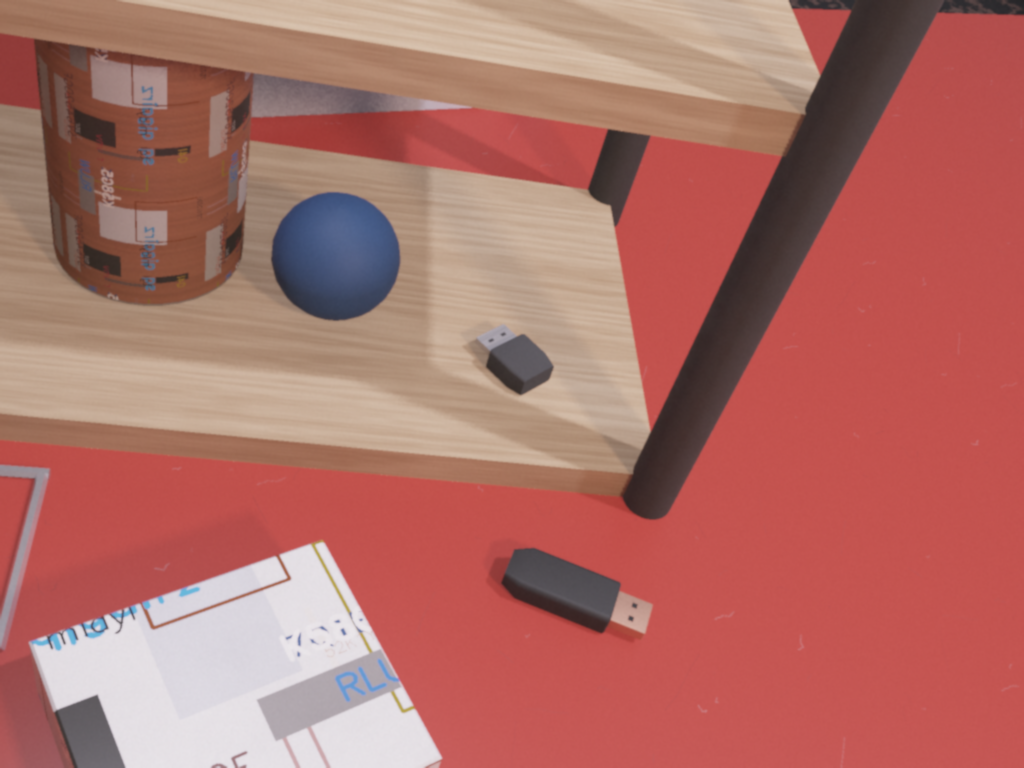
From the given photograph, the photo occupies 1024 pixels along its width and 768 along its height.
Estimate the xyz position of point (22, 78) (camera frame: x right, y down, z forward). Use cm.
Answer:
(-21.2, -13.2, 49.3)

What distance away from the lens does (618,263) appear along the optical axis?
0.475 m

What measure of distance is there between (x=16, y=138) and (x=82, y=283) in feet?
0.303

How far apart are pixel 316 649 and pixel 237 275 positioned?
16.6 cm

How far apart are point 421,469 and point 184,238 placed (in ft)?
0.364

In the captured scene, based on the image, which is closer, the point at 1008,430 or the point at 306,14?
the point at 306,14

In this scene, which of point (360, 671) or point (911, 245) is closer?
point (360, 671)

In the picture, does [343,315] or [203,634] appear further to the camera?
[343,315]

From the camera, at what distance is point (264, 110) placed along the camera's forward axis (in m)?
0.508

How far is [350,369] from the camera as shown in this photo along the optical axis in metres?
0.402

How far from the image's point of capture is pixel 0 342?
1.235 feet

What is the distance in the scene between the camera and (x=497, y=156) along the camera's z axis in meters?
0.530

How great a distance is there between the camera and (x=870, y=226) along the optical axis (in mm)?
559

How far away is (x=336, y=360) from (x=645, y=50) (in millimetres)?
165

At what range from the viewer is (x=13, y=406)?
0.360 m

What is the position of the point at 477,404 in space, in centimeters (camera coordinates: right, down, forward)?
(-1.2, 0.7, 40.4)

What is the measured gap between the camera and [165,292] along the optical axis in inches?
15.50
